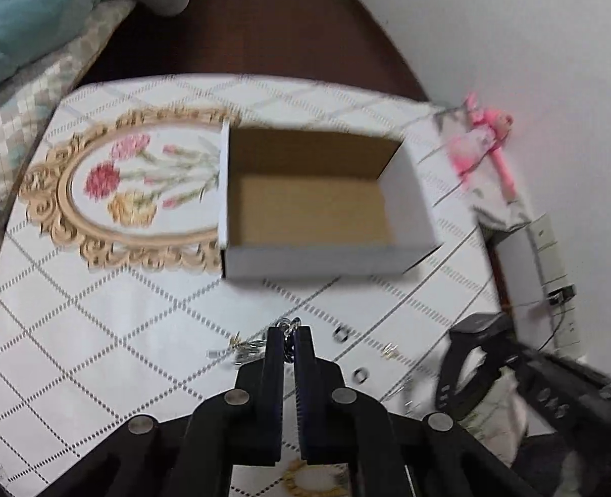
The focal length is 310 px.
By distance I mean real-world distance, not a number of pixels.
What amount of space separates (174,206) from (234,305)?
0.373 ft

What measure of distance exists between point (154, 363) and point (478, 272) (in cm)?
35.4

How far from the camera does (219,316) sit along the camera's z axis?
0.25m

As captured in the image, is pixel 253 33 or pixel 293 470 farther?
pixel 253 33

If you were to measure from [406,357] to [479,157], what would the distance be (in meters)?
0.73

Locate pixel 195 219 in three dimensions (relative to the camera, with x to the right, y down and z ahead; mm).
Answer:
(-103, -27, 278)

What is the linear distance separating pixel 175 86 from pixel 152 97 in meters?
0.04

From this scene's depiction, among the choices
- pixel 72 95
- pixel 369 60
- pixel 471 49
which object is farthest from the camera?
pixel 369 60

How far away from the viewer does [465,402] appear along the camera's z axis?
0.18 m

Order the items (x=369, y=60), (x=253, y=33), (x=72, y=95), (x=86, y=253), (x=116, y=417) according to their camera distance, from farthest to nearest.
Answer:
(x=369, y=60), (x=253, y=33), (x=72, y=95), (x=86, y=253), (x=116, y=417)

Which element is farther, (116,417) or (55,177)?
(55,177)

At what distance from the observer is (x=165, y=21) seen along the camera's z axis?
1131 millimetres

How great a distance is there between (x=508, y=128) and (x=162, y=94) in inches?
33.54

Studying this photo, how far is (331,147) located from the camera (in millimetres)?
292

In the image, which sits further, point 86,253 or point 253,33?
point 253,33

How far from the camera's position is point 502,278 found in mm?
821

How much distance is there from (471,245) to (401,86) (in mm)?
1181

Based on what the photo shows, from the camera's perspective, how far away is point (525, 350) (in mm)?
158

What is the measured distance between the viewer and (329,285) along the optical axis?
0.923 ft

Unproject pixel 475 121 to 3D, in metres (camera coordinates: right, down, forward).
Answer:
(0.497, -0.367, 0.748)

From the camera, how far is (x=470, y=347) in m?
0.17

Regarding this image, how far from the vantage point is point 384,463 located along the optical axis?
54 mm

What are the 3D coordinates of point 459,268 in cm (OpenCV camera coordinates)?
(17.6, 2.2, 32.4)
